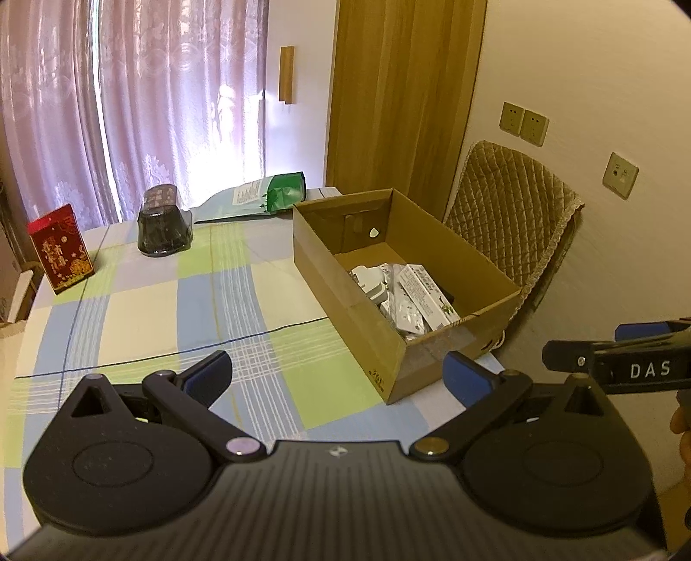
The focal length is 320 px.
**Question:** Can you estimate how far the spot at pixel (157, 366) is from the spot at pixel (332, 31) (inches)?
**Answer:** 32.3 inches or so.

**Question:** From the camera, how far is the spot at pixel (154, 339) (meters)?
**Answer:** 0.443 meters.

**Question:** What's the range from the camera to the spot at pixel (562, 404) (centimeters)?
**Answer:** The camera is 6.6 centimeters from the spot at pixel (562, 404).

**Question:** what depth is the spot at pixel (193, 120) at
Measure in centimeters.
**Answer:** I'd say 130.3 centimeters.

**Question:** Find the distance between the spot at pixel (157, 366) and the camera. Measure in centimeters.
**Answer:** Roughly 40.8 centimeters.

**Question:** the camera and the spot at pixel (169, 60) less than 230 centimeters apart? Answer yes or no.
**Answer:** Yes

